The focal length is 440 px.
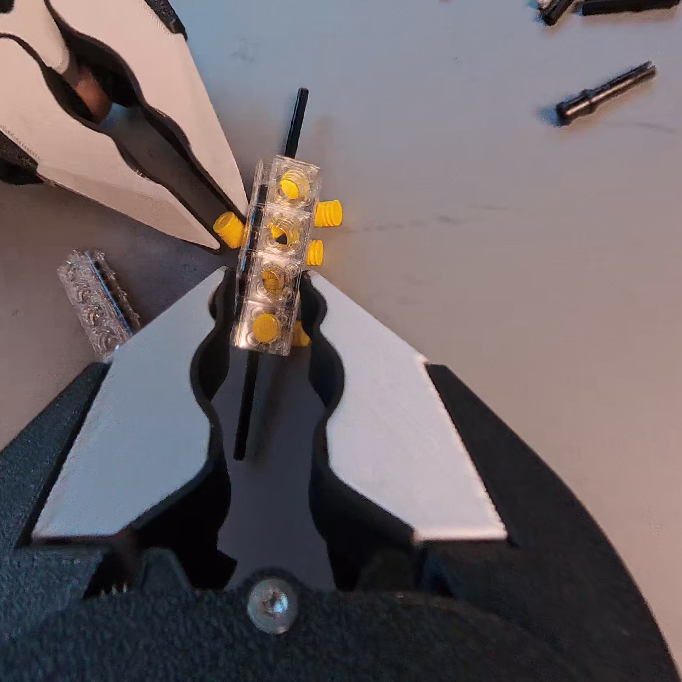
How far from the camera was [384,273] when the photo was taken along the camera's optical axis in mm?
164

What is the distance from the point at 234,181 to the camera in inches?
5.97

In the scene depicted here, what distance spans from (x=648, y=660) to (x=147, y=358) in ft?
0.295

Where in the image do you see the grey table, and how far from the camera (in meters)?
[544,308], 0.145 meters

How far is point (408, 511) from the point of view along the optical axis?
7.0cm

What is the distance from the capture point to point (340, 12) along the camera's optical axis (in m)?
0.185

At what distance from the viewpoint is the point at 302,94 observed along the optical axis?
17.6cm

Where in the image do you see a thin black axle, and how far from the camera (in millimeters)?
(245,399), 169 millimeters

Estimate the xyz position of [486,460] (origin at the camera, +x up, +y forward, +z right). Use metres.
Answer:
(-0.020, 0.080, 0.023)

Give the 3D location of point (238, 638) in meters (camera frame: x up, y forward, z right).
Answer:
(-0.033, 0.049, -0.012)

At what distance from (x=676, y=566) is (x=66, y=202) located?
1.014ft

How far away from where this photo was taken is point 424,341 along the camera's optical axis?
0.514 feet

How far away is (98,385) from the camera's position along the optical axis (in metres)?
0.083

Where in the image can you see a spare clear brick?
(97, 300)

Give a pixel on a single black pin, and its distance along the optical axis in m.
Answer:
(604, 92), 0.140 m

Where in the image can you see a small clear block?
[276,251]

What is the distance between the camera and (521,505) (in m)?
0.074

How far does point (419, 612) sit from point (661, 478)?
105 mm
